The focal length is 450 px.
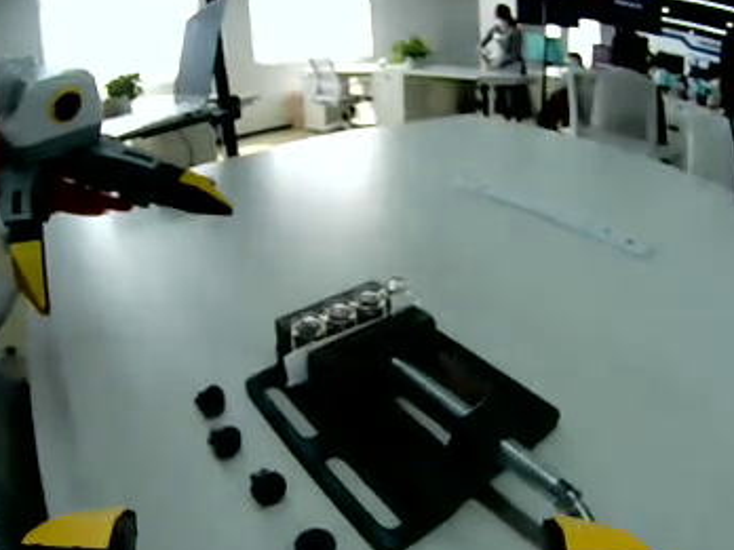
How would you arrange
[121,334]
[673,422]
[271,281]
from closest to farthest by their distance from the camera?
[673,422] → [121,334] → [271,281]

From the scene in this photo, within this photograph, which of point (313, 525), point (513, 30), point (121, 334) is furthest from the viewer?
point (513, 30)

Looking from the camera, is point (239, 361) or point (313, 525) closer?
point (313, 525)

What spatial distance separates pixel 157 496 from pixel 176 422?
0.186ft

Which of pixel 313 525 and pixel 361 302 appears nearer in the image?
pixel 313 525

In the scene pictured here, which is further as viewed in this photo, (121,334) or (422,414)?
(121,334)

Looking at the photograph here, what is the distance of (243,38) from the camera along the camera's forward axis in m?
4.125

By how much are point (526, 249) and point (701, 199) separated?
526 mm

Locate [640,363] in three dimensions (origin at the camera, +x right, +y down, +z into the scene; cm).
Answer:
(20.9, 6.2, 29.1)

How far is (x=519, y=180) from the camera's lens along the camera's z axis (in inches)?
26.59

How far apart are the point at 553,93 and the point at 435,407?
14.721 ft

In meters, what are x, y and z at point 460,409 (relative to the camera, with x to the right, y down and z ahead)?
(0.047, 0.066, 0.210)

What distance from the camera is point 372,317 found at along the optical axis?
271 mm

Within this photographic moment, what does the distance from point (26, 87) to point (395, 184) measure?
20.11 inches

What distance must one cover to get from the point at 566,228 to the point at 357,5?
17.491 feet

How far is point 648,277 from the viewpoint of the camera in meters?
0.405

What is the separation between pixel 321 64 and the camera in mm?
4265

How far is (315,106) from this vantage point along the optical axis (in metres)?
4.505

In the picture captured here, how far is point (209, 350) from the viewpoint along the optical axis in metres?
0.315

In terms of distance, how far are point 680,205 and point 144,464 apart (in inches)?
31.83

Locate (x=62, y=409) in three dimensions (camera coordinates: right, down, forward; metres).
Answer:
(-0.215, 0.093, 0.253)

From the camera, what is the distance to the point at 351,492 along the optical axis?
0.207 metres

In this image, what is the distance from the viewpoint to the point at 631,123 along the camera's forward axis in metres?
1.795
